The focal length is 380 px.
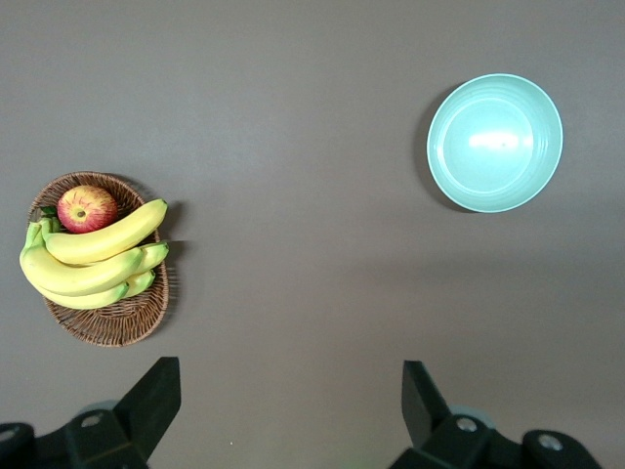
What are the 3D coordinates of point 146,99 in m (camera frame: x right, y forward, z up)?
(-0.254, 0.566, 0.210)

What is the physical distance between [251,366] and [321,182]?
0.331 meters

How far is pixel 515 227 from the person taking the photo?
0.594 metres

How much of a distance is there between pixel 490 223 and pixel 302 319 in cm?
33.8

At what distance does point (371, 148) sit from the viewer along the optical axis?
22.66 inches

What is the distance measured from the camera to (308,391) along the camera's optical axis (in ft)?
2.121

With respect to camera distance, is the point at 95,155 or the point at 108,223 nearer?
the point at 108,223

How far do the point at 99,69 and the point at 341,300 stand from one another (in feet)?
1.673

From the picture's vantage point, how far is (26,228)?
0.588 meters

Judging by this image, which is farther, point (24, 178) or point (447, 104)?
point (24, 178)

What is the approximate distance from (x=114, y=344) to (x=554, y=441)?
647 mm

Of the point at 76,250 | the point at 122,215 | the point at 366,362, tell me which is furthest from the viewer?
the point at 366,362

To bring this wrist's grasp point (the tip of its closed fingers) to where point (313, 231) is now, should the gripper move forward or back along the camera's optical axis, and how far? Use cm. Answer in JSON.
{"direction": "forward", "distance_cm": 43.4}

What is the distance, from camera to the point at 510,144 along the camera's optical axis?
0.569 m

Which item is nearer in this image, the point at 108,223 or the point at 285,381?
the point at 108,223

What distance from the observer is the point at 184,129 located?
0.573m

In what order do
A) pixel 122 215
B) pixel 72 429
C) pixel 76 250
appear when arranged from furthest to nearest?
pixel 122 215 → pixel 76 250 → pixel 72 429

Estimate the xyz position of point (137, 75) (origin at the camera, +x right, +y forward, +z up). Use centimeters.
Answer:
(-26.6, 56.0, 24.3)

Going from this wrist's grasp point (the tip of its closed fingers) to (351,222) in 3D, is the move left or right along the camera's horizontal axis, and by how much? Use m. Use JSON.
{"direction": "right", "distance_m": 0.066}

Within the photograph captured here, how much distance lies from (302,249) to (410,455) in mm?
521

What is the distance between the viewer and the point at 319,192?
58.8 cm

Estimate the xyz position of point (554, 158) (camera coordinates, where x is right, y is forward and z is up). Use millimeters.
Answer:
(351, 552, 118)

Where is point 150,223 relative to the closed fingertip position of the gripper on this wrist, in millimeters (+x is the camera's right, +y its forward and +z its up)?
(-222, 369, 84)

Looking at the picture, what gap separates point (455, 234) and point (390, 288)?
0.135 meters

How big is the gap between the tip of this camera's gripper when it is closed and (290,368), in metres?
0.502

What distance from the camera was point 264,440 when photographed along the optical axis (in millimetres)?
665

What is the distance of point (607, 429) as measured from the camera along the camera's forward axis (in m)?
0.651
